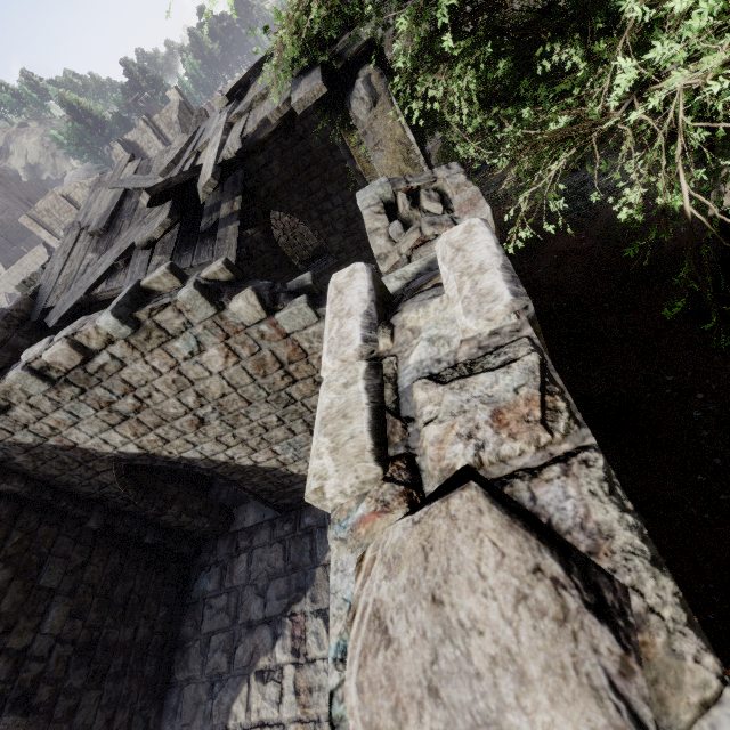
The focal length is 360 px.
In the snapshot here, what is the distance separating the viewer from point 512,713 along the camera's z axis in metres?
0.54

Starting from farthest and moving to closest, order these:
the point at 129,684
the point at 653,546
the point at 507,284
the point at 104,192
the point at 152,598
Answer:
1. the point at 104,192
2. the point at 152,598
3. the point at 129,684
4. the point at 507,284
5. the point at 653,546

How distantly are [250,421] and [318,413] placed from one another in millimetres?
5862

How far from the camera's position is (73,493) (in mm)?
8023

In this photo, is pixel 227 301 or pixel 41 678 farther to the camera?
pixel 41 678

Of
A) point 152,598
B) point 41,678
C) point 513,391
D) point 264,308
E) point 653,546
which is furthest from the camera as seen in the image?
point 152,598

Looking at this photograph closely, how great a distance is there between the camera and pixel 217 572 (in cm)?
970

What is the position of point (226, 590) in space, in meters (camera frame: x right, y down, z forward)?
(-3.51, 5.71, 9.25)

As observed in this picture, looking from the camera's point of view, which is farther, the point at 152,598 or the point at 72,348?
the point at 152,598

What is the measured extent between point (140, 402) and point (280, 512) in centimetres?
506

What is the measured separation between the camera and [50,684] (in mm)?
6871

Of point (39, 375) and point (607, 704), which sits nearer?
point (607, 704)

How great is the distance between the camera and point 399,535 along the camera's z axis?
866mm

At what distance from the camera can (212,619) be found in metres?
8.95

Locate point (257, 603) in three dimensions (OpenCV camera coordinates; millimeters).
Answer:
(-2549, 5652, 8633)

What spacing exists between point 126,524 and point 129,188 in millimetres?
9526

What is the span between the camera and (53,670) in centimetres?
698

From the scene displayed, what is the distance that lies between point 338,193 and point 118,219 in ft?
22.9

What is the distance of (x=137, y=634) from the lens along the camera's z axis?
8445mm

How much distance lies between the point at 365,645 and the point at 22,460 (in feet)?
30.3

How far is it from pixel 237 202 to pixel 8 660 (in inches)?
397

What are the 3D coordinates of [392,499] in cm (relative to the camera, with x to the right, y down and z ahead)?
(7, 35, 95)

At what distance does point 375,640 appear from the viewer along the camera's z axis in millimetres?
709
